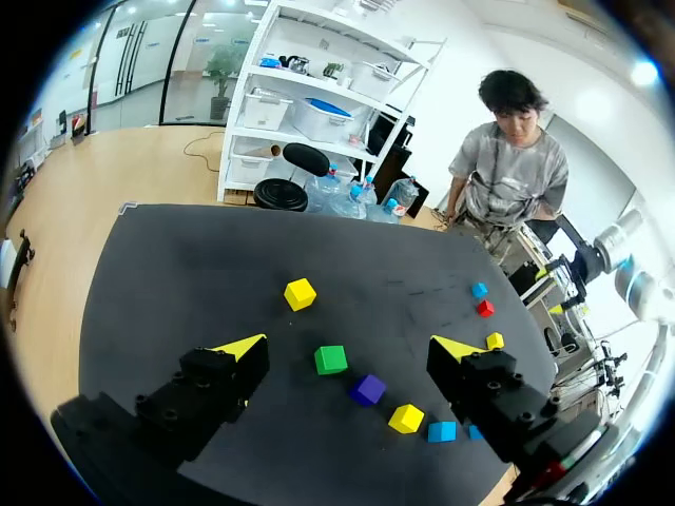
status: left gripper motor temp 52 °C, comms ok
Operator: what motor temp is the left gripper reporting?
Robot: The left gripper motor is reporting 52 °C.
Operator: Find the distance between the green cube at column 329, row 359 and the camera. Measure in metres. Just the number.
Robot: 0.242
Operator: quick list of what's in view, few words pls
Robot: Colored cubes, dark table, grippers, person, shelves, water bottles, stool, plant
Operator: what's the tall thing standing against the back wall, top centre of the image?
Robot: It's a white shelving unit.
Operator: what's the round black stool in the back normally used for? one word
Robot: Sitting
